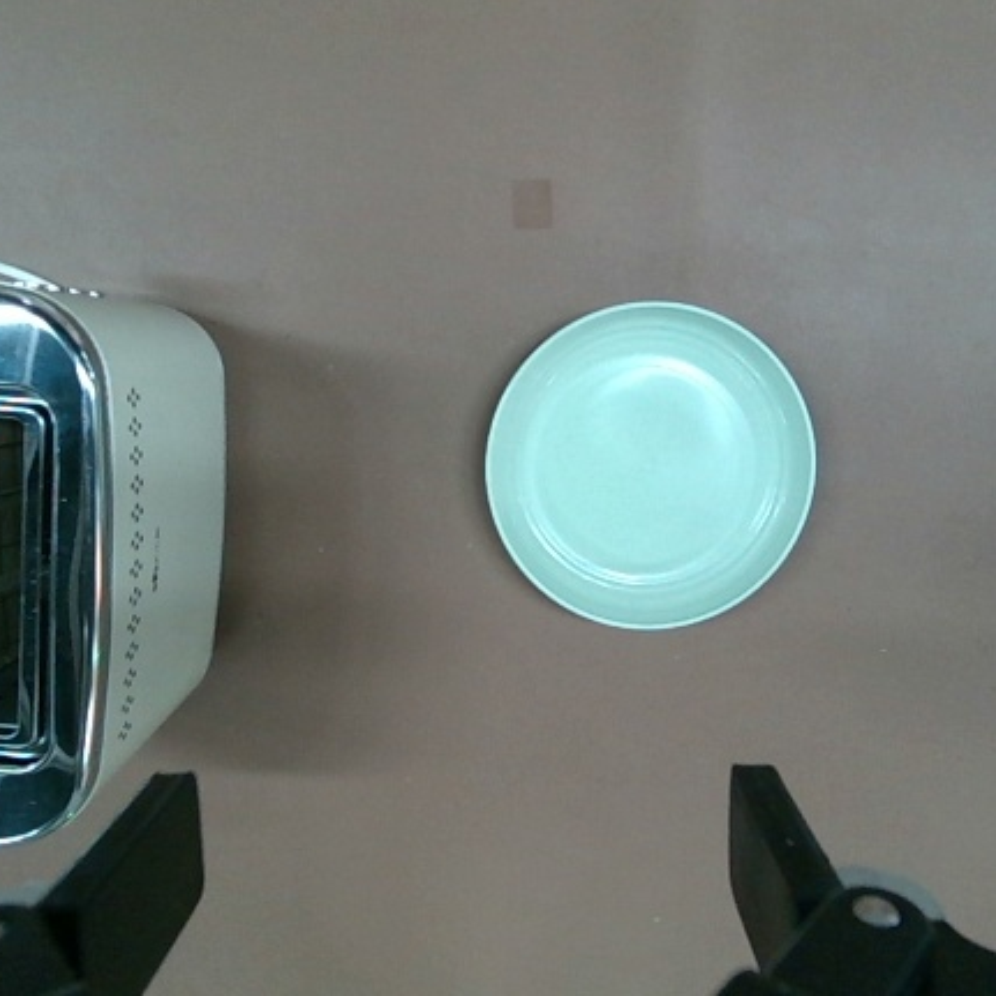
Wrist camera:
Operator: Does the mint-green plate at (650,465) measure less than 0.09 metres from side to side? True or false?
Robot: false
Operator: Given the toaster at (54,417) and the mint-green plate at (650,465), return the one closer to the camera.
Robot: the toaster
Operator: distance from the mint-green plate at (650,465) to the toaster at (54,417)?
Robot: 33 centimetres
